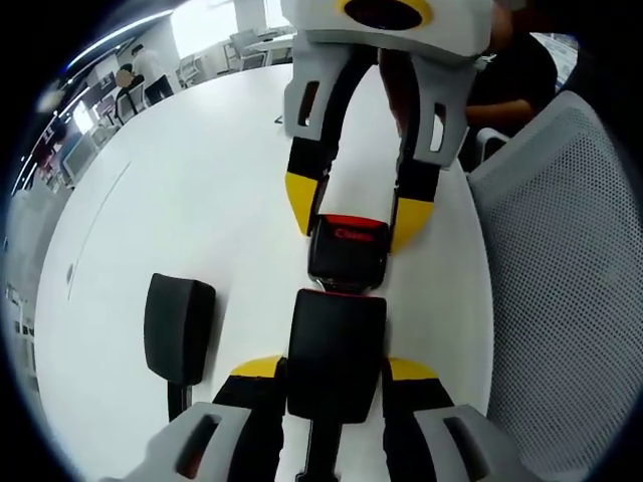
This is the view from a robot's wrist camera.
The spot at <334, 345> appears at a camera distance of 10.3 cm.
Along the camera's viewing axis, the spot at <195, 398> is 10.7 cm out.
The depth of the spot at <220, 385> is 11.4 cm.
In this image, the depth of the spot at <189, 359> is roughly 10.1 cm.
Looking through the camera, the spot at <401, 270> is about 14.9 cm away.
